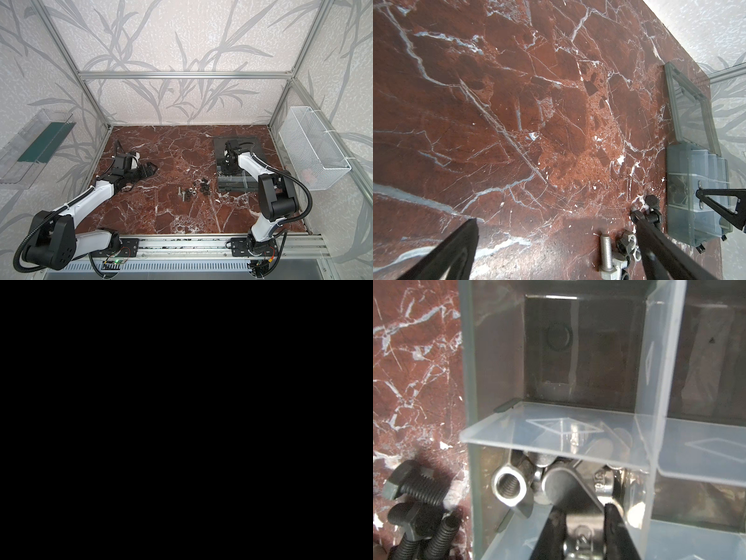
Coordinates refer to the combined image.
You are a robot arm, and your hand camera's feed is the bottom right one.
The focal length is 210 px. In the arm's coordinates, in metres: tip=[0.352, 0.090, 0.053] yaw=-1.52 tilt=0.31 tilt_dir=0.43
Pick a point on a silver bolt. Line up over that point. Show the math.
Silver bolt: pixel (581, 539)
Spot straight below the gripper: (583, 512)
Error right in the image ≈ 0.001 m
Error up in the image ≈ 0.001 m
Image right, in the arm's axes = (cos(yaw), sin(yaw)) = (cos(-1.52), sin(-1.52)) = (0.051, -0.999)
Image up, in the arm's axes = (-sin(yaw), cos(yaw)) = (0.999, 0.051)
Move = error right × image right + error up × image up = 0.001 × (0.051, -0.999) + 0.001 × (0.999, 0.051) = (0.001, -0.001) m
New position = tip + move = (0.352, 0.090) + (0.001, -0.001) = (0.353, 0.089) m
Distance to move = √(0.001² + (-0.001)²) = 0.001 m
Lined up before the move (within 0.02 m)? 0.001 < 0.02, so yes
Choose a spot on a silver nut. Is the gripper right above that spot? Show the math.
Silver nut: pixel (510, 489)
Spot straight below the gripper: (583, 512)
Error right in the image ≈ -0.038 m
Error up in the image ≈ 0.002 m
Image right, in the arm's axes = (cos(yaw), sin(yaw)) = (cos(-1.52), sin(-1.52)) = (0.051, -0.999)
Image up, in the arm's axes = (-sin(yaw), cos(yaw)) = (0.999, 0.051)
Move = error right × image right + error up × image up = -0.038 × (0.051, -0.999) + 0.002 × (0.999, 0.051) = (0.000, 0.038) m
New position = tip + move = (0.352, 0.090) + (0.000, 0.038) = (0.352, 0.128) m
Distance to move = √(0.000² + 0.038²) = 0.038 m
Lined up (within 0.02 m)? 0.038 ≥ 0.02, so no
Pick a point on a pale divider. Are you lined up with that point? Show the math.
Pale divider: pixel (558, 429)
Spot straight below the gripper: (583, 512)
Error right in the image ≈ -0.011 m
Error up in the image ≈ 0.034 m
Image right, in the arm's axes = (cos(yaw), sin(yaw)) = (cos(-1.52), sin(-1.52)) = (0.051, -0.999)
Image up, in the arm's axes = (-sin(yaw), cos(yaw)) = (0.999, 0.051)
Move = error right × image right + error up × image up = -0.011 × (0.051, -0.999) + 0.034 × (0.999, 0.051) = (0.033, 0.013) m
New position = tip + move = (0.352, 0.090) + (0.033, 0.013) = (0.385, 0.103) m
Distance to move = √(0.033² + 0.013²) = 0.035 m
Lined up (within 0.02 m)? 0.035 ≥ 0.02, so no
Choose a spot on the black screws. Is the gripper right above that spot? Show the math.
Black screws: pixel (416, 489)
Spot straight below the gripper: (583, 512)
Error right in the image ≈ -0.116 m
Error up in the image ≈ -0.020 m (measured parallel to the ground, though from here the point appears above the landing spot)
Image right, in the arm's axes = (cos(yaw), sin(yaw)) = (cos(-1.52), sin(-1.52)) = (0.051, -0.999)
Image up, in the arm's axes = (-sin(yaw), cos(yaw)) = (0.999, 0.051)
Move = error right × image right + error up × image up = -0.116 × (0.051, -0.999) + (-0.020) × (0.999, 0.051) = (-0.026, 0.115) m
New position = tip + move = (0.352, 0.090) + (-0.026, 0.115) = (0.326, 0.205) m
Distance to move = √((-0.026)² + 0.115²) = 0.118 m
Lined up (within 0.02 m)? 0.118 ≥ 0.02, so no
